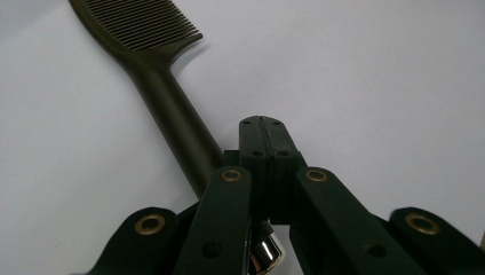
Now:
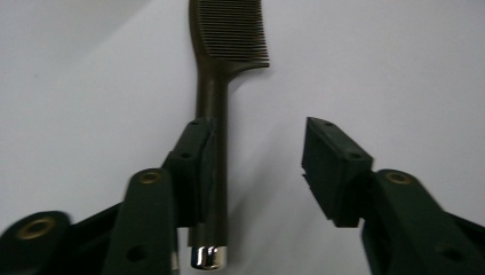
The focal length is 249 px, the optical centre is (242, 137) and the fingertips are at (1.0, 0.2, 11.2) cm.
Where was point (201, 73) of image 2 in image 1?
[134, 71]
